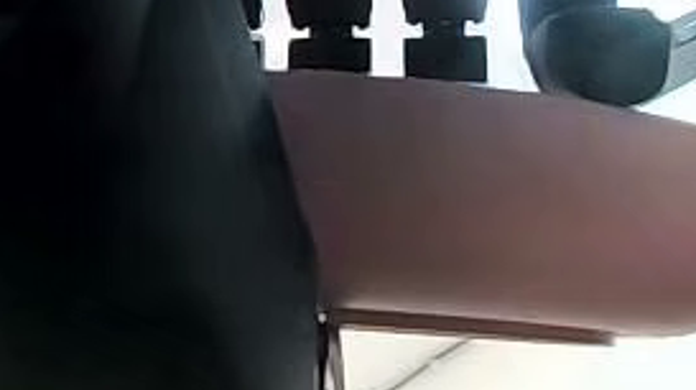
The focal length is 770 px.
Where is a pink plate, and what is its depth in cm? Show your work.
Pixel: (559, 223)
Endpoints: (535, 336), (550, 97)
Apparent span = √((550 - 535)² + (336 - 97)²) = 239 px
Real span ≈ 3.2 cm
Distance from the camera = focal length × real span / apparent span = 770 × 3.2 / 239 = 10.3 cm
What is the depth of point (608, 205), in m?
0.10
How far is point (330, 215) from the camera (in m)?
0.09
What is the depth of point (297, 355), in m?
0.07
